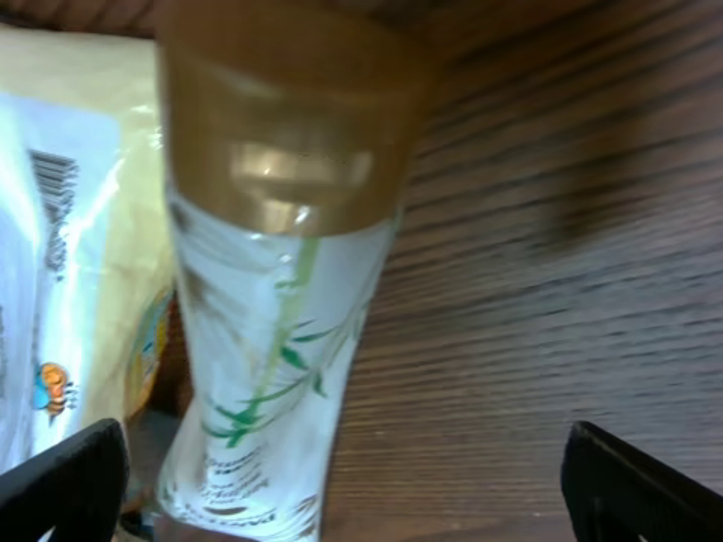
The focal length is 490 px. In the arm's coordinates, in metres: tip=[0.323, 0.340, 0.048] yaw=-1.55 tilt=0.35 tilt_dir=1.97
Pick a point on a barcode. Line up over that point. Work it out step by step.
Barcode: at (53, 167)
Spot straight below the gripper: (404, 294)
Offset right in the image ≈ -0.074 m
Offset up in the image ≈ 0.041 m
Image right, in the arm's axes = (cos(yaw), sin(yaw)) = (cos(-1.55), sin(-1.55)) = (0.021, -1.000)
Image up, in the arm's axes = (-sin(yaw), cos(yaw)) = (1.000, 0.021)
Move = offset right × image right + offset up × image up = -0.074 × (0.021, -1.000) + 0.041 × (1.000, 0.021) = (0.039, 0.075) m
Goal = tip + move = (0.323, 0.340) + (0.039, 0.075) = (0.362, 0.415) m
Distance to move = √(0.039² + 0.075²) = 0.085 m
Already lined up (within 0.02 m)? 0.085 ≥ 0.02, so no
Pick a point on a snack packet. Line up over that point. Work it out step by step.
Snack packet: at (9, 110)
Spot straight below the gripper: (404, 294)
Offset right in the image ≈ -0.087 m
Offset up in the image ≈ 0.051 m
Image right, in the arm's axes = (cos(yaw), sin(yaw)) = (cos(-1.55), sin(-1.55)) = (0.021, -1.000)
Image up, in the arm's axes = (-sin(yaw), cos(yaw)) = (1.000, 0.021)
Move = offset right × image right + offset up × image up = -0.087 × (0.021, -1.000) + 0.051 × (1.000, 0.021) = (0.049, 0.088) m
Goal = tip + move = (0.323, 0.340) + (0.049, 0.088) = (0.372, 0.428) m
Distance to move = √(0.049² + 0.088²) = 0.101 m
Already lined up (within 0.02 m)? 0.101 ≥ 0.02, so no
